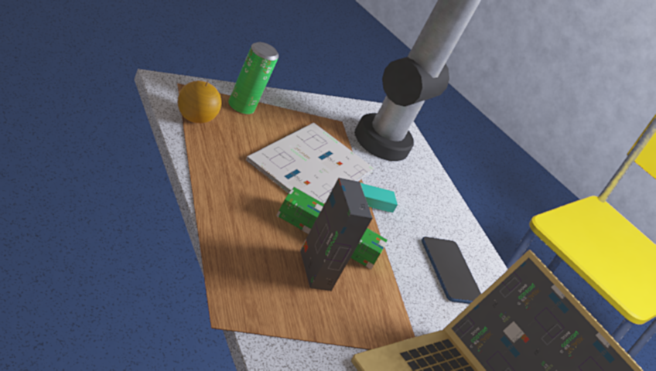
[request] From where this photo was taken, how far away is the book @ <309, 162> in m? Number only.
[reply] 1.83
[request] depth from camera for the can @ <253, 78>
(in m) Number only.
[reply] 1.84
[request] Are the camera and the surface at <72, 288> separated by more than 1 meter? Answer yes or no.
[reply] yes
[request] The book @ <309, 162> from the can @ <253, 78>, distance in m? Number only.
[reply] 0.19
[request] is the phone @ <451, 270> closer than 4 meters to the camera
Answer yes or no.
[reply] yes
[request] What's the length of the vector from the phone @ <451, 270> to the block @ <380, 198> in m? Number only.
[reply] 0.18
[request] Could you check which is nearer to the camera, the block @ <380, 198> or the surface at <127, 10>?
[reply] block @ <380, 198>
